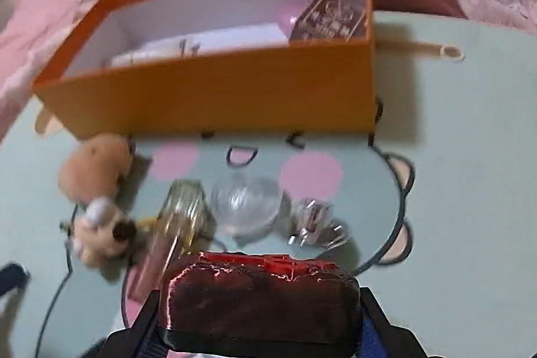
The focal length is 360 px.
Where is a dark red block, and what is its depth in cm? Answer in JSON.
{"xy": [260, 309], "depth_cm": 10.0}
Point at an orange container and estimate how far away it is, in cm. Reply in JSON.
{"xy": [214, 97], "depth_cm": 20.2}
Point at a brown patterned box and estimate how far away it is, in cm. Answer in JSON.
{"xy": [328, 18], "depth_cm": 22.0}
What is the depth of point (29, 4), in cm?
97.8
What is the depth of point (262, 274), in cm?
10.5
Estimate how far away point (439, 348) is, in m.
0.134
